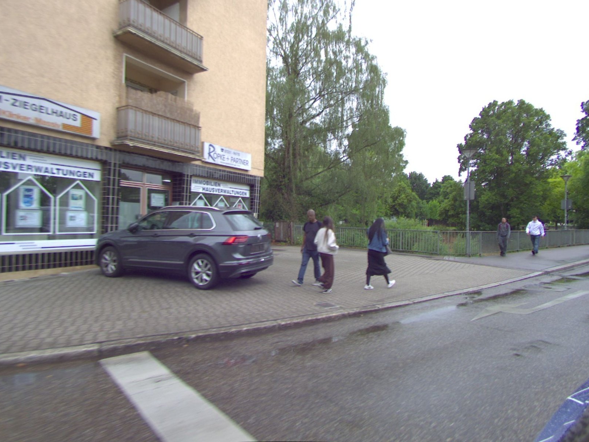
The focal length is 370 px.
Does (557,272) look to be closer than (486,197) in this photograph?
Yes

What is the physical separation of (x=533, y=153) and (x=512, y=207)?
9.86 m

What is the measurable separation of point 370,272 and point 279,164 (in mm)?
19673

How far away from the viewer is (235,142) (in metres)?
14.0

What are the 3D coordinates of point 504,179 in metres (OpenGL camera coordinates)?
(32.06, 6.18, -56.76)

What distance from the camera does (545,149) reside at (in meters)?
54.4

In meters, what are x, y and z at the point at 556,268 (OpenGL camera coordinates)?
(8.50, -1.48, -12.11)

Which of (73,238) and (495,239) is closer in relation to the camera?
(73,238)

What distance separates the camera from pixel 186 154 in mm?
11128

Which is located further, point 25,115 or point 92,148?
point 92,148

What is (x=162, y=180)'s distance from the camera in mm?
14022

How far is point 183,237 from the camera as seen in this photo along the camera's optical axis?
745 cm

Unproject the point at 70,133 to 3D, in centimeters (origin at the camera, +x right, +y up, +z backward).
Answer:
(-550, 206, -881)

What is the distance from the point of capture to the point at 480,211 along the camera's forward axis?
6103 cm

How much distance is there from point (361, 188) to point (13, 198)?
20620 millimetres

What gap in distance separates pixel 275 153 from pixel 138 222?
18.2 m

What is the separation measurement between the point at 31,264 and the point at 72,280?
1350 mm

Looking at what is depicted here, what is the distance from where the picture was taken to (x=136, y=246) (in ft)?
26.1

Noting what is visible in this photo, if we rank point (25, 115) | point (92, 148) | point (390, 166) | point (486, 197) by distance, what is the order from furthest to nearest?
point (486, 197)
point (390, 166)
point (92, 148)
point (25, 115)

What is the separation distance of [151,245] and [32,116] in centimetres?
389

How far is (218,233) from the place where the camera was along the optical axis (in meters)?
7.17

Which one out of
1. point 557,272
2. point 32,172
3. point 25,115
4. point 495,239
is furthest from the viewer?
point 495,239

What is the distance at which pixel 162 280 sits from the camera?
316 inches
